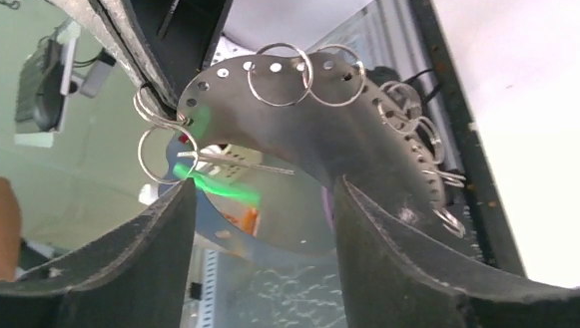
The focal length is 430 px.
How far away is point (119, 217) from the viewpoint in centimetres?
180.6

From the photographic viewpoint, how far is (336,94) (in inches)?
5.80

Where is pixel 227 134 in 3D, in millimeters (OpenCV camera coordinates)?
(-23, -11, 153)

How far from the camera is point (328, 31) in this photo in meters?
0.808

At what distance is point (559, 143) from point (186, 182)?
438 mm

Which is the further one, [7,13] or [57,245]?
[57,245]

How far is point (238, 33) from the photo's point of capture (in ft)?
2.636

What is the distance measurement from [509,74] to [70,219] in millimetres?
1777

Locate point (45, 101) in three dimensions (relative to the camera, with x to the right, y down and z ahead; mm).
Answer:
(-344, -88, 581)

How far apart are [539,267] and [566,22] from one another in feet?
0.902

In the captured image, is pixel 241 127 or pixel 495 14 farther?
pixel 495 14

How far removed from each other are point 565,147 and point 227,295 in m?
0.538

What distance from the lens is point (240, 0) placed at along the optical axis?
0.738m

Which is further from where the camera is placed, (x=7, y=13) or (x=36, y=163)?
(x=36, y=163)

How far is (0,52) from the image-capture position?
1.010 metres

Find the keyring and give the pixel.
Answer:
(307, 80)

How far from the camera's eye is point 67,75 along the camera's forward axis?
56.5cm

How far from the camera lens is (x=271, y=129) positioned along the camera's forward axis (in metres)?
0.150
